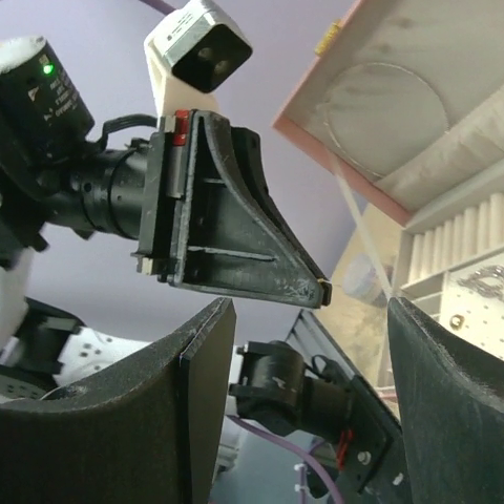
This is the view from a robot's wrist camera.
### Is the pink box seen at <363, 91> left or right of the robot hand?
Right.

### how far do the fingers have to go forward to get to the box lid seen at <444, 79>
23.8 cm.

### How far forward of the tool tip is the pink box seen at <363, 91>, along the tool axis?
26.2 cm.

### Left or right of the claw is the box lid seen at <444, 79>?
Right.

